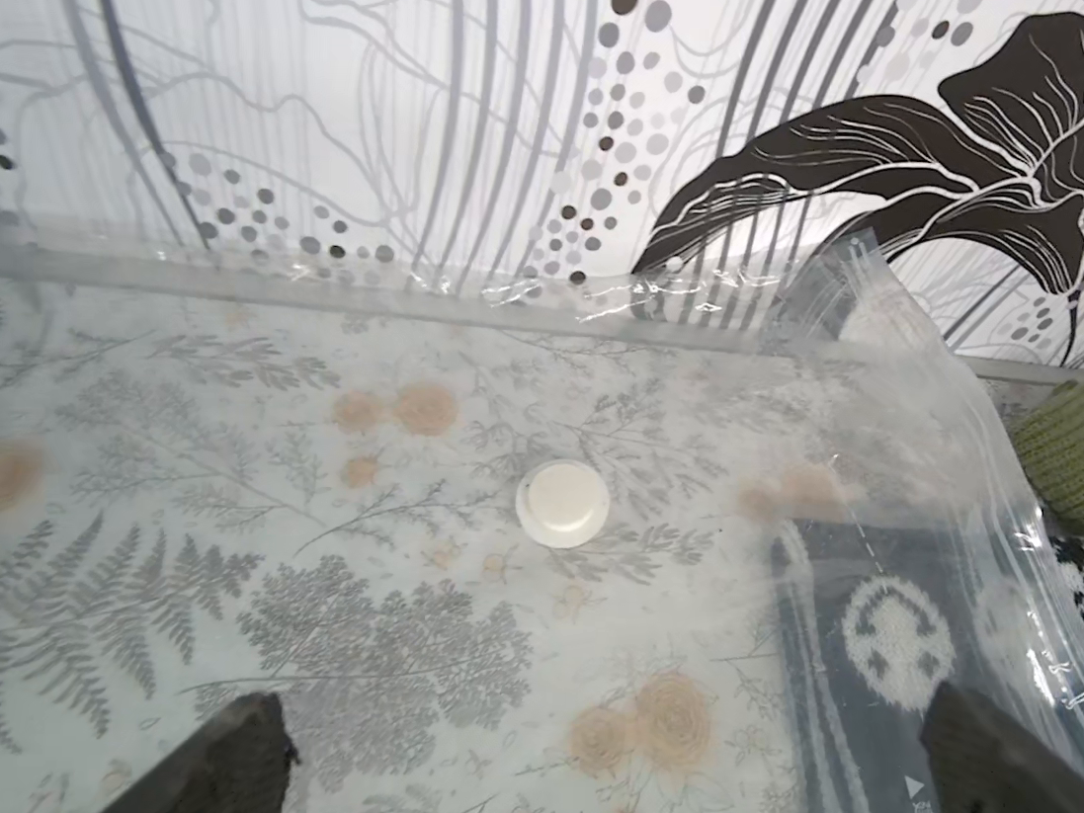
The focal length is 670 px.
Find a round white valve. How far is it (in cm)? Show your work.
Location: (559, 491)
Endpoints: (521, 524), (604, 483)
Span in pixels = √((604 − 521)² + (524 − 483)²) = 93 px
Actual span ≈ 5.2 cm
Distance from the camera = focal length × actual span ÷ span in pixels = 670 × 5.2 ÷ 93 = 37.5 cm
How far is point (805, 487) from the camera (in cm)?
45.4
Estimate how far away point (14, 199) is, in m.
0.41
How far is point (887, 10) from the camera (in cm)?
38.1
